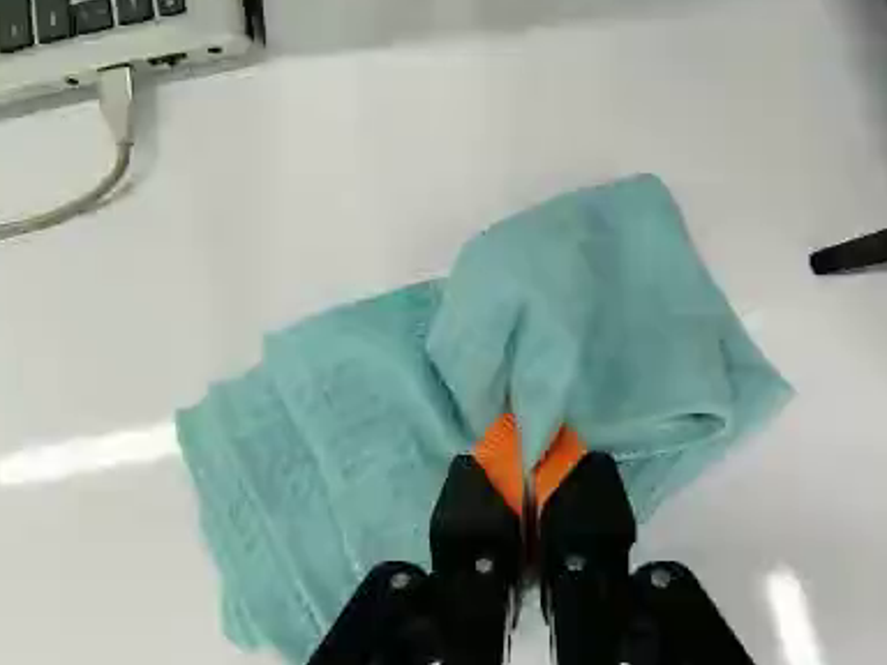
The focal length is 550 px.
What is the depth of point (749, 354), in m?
0.200
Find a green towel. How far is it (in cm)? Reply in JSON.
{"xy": [634, 338], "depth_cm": 20.0}
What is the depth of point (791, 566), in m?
0.223
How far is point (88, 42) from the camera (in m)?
0.241
